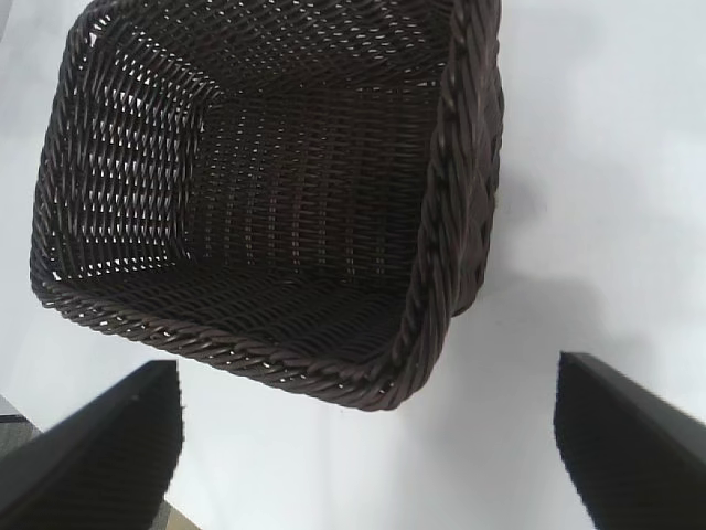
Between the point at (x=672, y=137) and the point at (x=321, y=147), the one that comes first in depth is the point at (x=672, y=137).
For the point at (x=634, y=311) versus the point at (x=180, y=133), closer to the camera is the point at (x=634, y=311).
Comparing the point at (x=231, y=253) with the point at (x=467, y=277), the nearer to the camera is the point at (x=467, y=277).
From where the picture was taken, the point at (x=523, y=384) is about 271 mm away.
